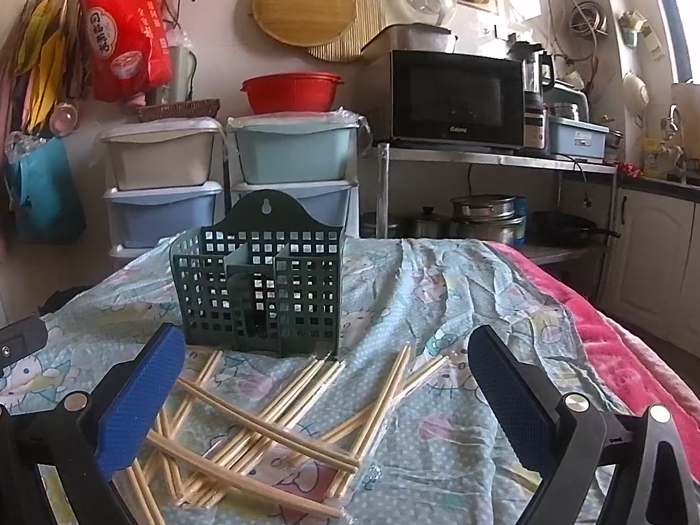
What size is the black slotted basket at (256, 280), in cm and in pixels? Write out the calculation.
True size ≈ 17.7 cm
Edge pixels: (251, 351), (259, 190)
Apparent size = √((259 − 251)² + (351 − 190)²) = 161 px
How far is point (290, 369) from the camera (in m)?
0.31
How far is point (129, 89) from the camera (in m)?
0.90
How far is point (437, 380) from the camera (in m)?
0.29
